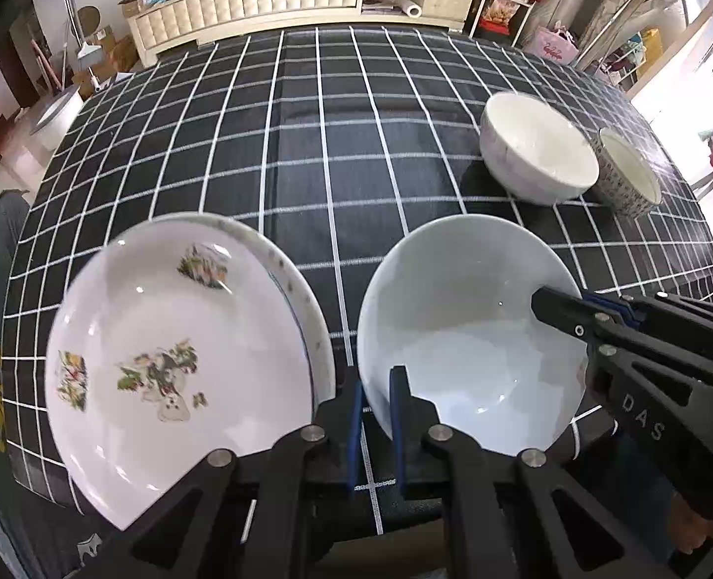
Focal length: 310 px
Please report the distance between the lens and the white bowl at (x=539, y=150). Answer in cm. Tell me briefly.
That's 22.8 cm.
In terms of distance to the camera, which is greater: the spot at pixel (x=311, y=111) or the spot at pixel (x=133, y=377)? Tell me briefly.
Probably the spot at pixel (x=311, y=111).
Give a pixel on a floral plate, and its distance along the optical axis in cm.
(x=172, y=348), 14.6 cm
